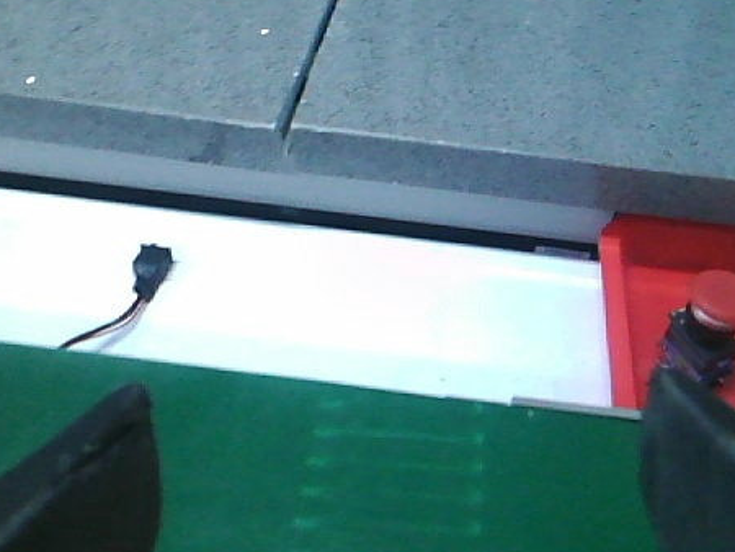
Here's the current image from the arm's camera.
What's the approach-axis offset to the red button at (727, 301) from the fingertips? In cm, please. ~28.7 centimeters
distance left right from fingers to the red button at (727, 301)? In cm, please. right: 17.7 centimeters
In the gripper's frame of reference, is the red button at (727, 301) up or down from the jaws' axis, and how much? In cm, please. down: 12.1 centimeters
